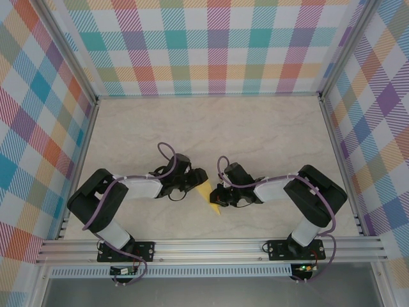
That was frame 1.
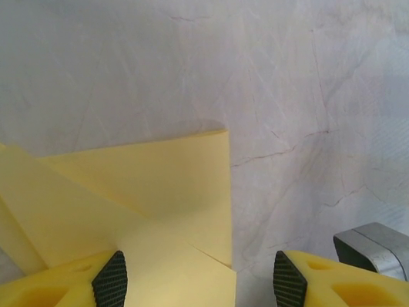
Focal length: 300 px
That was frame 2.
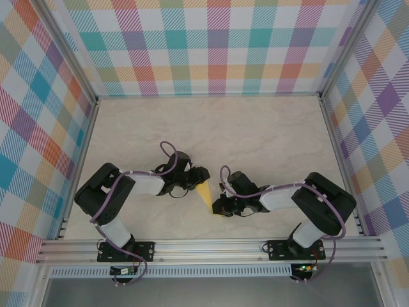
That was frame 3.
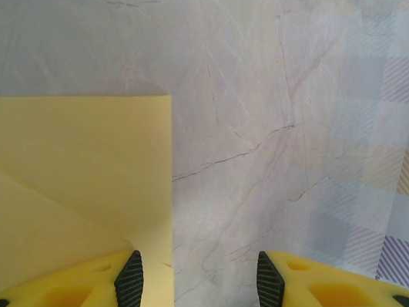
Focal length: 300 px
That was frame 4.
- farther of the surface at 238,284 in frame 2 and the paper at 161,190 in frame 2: surface at 238,284 in frame 2
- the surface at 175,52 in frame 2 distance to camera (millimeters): 97
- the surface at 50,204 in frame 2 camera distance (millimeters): 78
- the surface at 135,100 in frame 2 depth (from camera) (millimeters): 90
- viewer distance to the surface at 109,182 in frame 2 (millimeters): 88
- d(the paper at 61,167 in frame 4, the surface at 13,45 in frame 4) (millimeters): 29
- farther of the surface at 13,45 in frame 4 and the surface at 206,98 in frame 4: surface at 206,98 in frame 4
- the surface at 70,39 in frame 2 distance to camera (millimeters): 75
